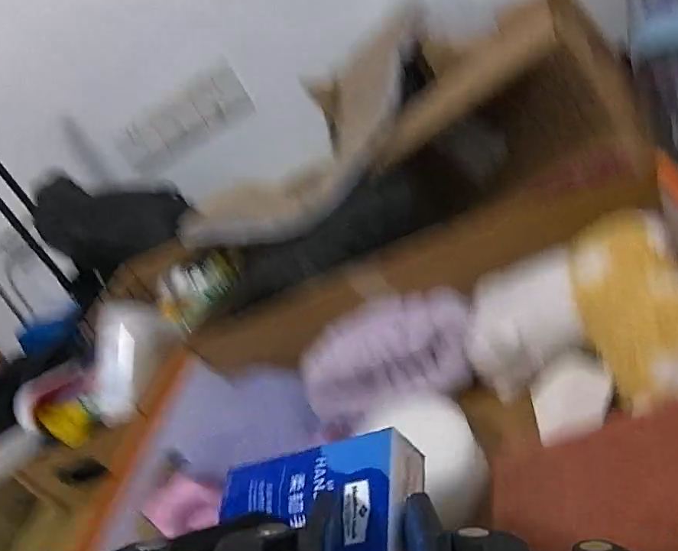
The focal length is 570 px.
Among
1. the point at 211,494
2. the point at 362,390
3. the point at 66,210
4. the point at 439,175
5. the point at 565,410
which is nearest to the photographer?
the point at 565,410

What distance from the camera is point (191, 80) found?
86.0 cm

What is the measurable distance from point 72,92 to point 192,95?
0.780ft

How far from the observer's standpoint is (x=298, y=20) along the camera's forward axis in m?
0.78

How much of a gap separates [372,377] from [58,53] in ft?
2.91

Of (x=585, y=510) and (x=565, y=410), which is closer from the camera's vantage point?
(x=585, y=510)

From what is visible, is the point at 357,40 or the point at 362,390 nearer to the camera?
the point at 362,390

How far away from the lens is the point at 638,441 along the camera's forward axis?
0.18m

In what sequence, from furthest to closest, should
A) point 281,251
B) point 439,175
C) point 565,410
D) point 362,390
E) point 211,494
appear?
point 439,175
point 281,251
point 362,390
point 211,494
point 565,410

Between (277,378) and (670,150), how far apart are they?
32.0 cm

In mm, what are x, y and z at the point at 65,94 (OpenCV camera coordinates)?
(-486, -341, 904)

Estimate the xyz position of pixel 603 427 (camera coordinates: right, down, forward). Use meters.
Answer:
(0.102, 0.056, 0.196)

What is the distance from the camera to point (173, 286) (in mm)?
635

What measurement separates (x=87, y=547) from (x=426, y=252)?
9.66 inches

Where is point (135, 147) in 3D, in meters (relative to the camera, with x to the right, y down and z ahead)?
(-0.353, -0.234, 0.938)

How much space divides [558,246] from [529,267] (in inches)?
0.80

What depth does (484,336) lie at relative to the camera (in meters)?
0.27

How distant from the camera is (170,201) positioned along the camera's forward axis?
0.79 m

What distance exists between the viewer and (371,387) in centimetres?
29.9

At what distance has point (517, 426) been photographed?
26.0 cm

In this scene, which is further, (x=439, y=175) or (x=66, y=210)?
(x=66, y=210)

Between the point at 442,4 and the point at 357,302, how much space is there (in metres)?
0.50

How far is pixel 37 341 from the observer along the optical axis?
103.9 cm
